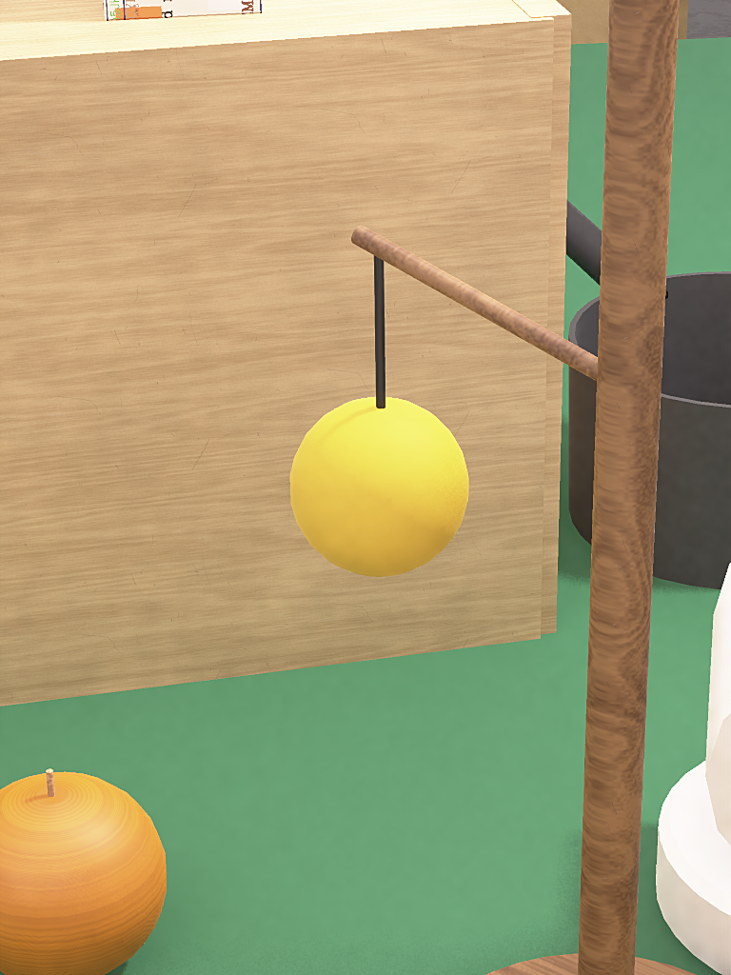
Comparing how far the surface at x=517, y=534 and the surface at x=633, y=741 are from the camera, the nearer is the surface at x=633, y=741.
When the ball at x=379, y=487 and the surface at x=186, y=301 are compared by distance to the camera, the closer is the ball at x=379, y=487.
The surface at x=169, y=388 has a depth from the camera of 95.6 cm.
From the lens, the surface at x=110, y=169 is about 90.9 cm away.
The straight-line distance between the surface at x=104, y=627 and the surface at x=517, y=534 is 18.6 cm.
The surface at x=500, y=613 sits 103.8 cm from the camera.
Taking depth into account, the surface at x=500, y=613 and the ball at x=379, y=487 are 34.4 cm apart.
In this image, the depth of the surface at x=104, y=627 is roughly 99.8 cm.
